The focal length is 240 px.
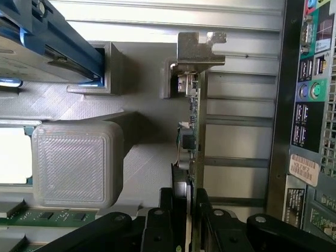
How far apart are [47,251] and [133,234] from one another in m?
0.03

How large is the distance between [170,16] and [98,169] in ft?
0.59

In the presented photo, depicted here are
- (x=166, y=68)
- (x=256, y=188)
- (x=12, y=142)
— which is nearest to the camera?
(x=166, y=68)

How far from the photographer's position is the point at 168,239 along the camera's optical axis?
84mm

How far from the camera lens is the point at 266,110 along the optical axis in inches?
8.79

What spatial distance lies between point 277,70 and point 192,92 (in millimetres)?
102

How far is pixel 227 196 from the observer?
0.23 metres

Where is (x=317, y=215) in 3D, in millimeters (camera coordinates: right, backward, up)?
(132, -210, -79)

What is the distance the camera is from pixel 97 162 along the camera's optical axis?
0.249 feet

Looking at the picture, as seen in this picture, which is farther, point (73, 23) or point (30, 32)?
point (73, 23)

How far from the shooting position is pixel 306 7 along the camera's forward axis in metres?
0.19

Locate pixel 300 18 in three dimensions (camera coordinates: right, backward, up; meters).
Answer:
(0.109, -0.198, 0.088)

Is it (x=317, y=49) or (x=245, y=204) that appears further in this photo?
(x=245, y=204)

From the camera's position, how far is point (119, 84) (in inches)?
7.86

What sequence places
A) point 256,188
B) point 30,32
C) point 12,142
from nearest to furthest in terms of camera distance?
point 30,32
point 12,142
point 256,188

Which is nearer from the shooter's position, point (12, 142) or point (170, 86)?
point (170, 86)

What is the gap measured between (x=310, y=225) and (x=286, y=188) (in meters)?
0.04

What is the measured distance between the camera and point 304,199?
0.698 ft

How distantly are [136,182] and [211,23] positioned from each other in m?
0.16

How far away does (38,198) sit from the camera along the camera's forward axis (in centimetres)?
7.8

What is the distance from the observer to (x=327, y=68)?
6.56 inches

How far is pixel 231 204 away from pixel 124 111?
134mm

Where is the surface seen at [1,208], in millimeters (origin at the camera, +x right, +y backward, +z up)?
(-146, -202, -72)
